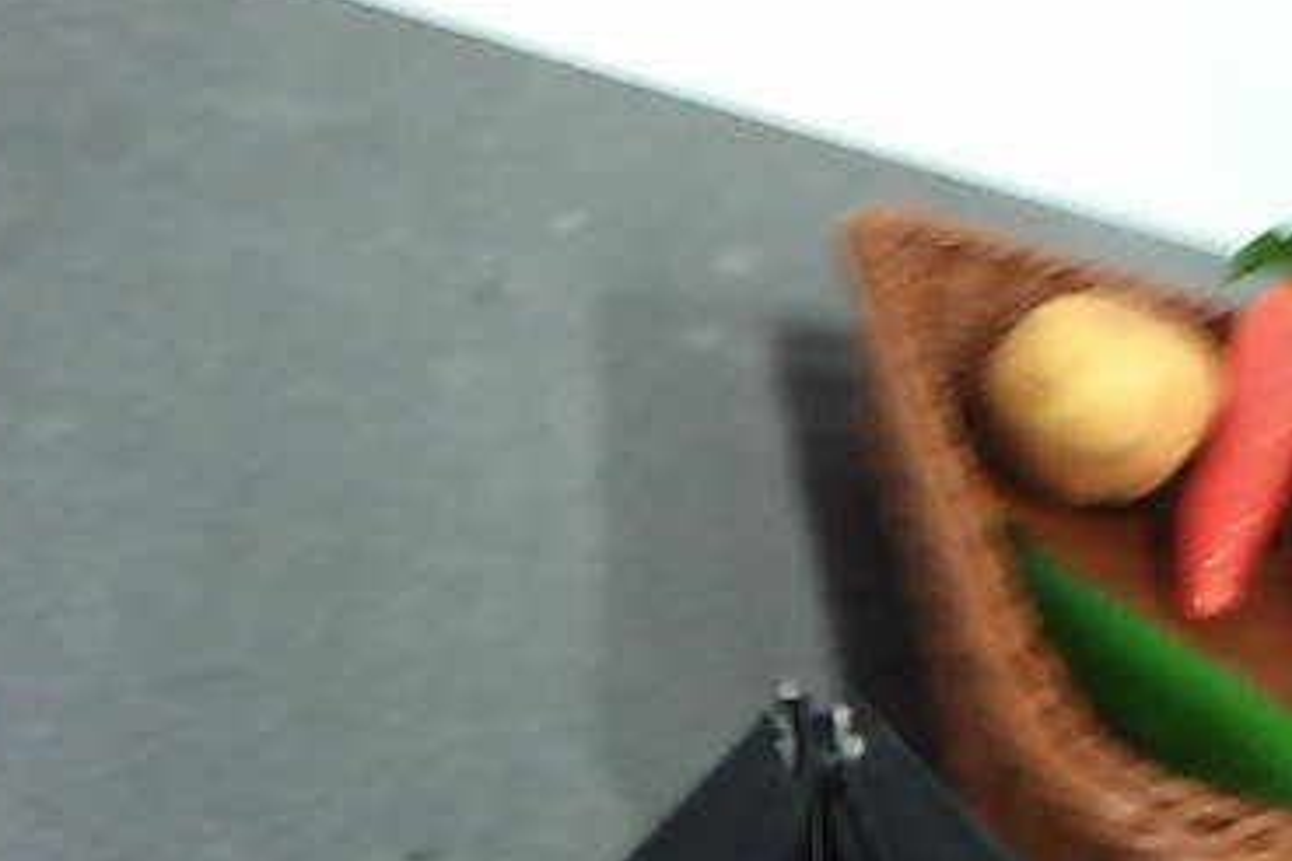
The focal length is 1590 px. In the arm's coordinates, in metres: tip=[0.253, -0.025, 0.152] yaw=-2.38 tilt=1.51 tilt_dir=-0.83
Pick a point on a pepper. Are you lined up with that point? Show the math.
Pepper: pixel (1213, 712)
Spot straight below the gripper: below the picture
Offset right in the picture: about 0.131 m
Offset up in the picture: about 0.200 m
Picture right, in the arm's axes = (cos(yaw), sin(yaw)) = (cos(-2.38), sin(-2.38)) = (-0.724, -0.690)
Picture up, in the arm's axes = (-sin(yaw), cos(yaw)) = (0.690, -0.724)
Move = offset right * picture right + offset up * picture up = 0.131 * (-0.724, -0.690) + 0.200 * (0.690, -0.724) = (0.043, -0.235) m
Target = tip + move = (0.253, -0.025) + (0.043, -0.235) = (0.296, -0.260) m
Distance to move = sqrt(0.043^2 + (-0.235)^2) = 0.239 m
Lined up (within 0.02 m)? 0.239 >= 0.02, so no
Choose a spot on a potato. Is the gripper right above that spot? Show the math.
Potato: pixel (1097, 390)
Spot straight below the gripper: below the picture
Offset right in the picture: about 0.108 m
Offset up in the picture: about 0.312 m
Picture right, in the arm's axes = (cos(yaw), sin(yaw)) = (cos(-2.38), sin(-2.38)) = (-0.724, -0.690)
Picture up, in the arm's axes = (-sin(yaw), cos(yaw)) = (0.690, -0.724)
Move = offset right * picture right + offset up * picture up = 0.108 * (-0.724, -0.690) + 0.312 * (0.690, -0.724) = (0.137, -0.300) m
Target = tip + move = (0.253, -0.025) + (0.137, -0.300) = (0.390, -0.325) m
Distance to move = sqrt(0.137^2 + (-0.300)^2) = 0.330 m
Lined up (within 0.02 m)? 0.330 >= 0.02, so no
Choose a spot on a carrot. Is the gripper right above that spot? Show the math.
Carrot: pixel (1265, 442)
Spot straight below the gripper: below the picture
Offset right in the picture: about 0.170 m
Offset up in the picture: about 0.334 m
Picture right, in the arm's axes = (cos(yaw), sin(yaw)) = (cos(-2.38), sin(-2.38)) = (-0.724, -0.690)
Picture up, in the arm's axes = (-sin(yaw), cos(yaw)) = (0.690, -0.724)
Move = offset right * picture right + offset up * picture up = 0.170 * (-0.724, -0.690) + 0.334 * (0.690, -0.724) = (0.107, -0.359) m
Target = tip + move = (0.253, -0.025) + (0.107, -0.359) = (0.360, -0.384) m
Distance to move = sqrt(0.107^2 + (-0.359)^2) = 0.375 m
Lined up (within 0.02 m)? 0.375 >= 0.02, so no
